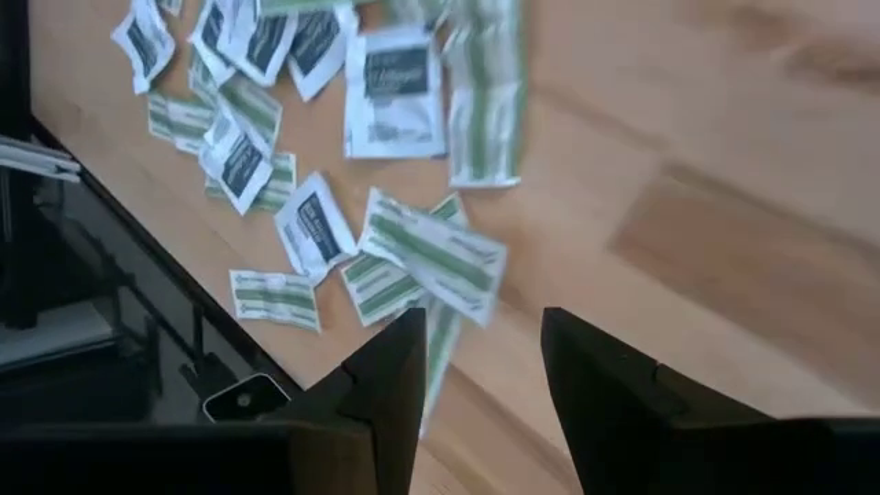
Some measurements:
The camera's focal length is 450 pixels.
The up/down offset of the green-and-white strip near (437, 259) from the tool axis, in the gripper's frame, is 2.2 centimetres down.
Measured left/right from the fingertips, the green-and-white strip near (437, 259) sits 1.5 centimetres to the left.
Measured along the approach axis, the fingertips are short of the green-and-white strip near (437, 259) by 9.4 centimetres.
